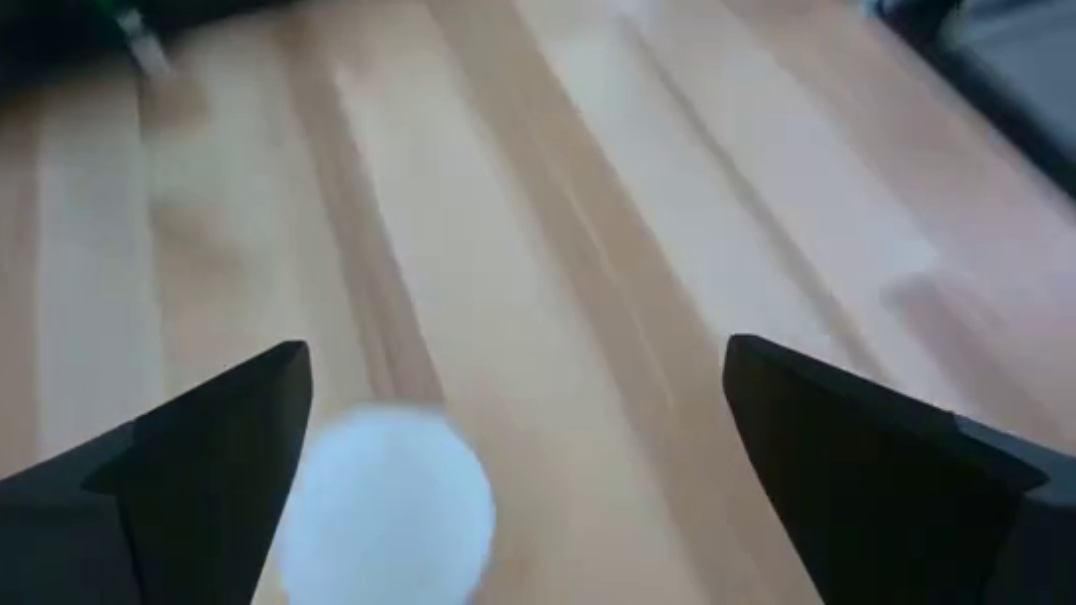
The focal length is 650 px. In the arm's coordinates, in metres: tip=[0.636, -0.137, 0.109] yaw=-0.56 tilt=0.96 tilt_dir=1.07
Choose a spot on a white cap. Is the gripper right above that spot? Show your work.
White cap: pixel (392, 506)
Where the gripper would land: (518, 513)
Error right in the picture ≈ -0.028 m
Error up in the picture ≈ -0.012 m
Picture right, in the arm's axes = (cos(yaw), sin(yaw)) = (cos(-0.56), sin(-0.56)) = (0.847, -0.531)
Picture up, in the arm's axes = (-sin(yaw), cos(yaw)) = (0.531, 0.847)
Move = error right × picture right + error up × picture up = -0.028 × (0.847, -0.531) + (-0.012) × (0.531, 0.847) = (-0.030, 0.005) m
Goal = tip + move = (0.636, -0.137) + (-0.030, 0.005) = (0.606, -0.132) m
Distance to move = √((-0.030)² + 0.005²) = 0.030 m
Lined up (within 0.02 m)? 0.030 ≥ 0.02, so no
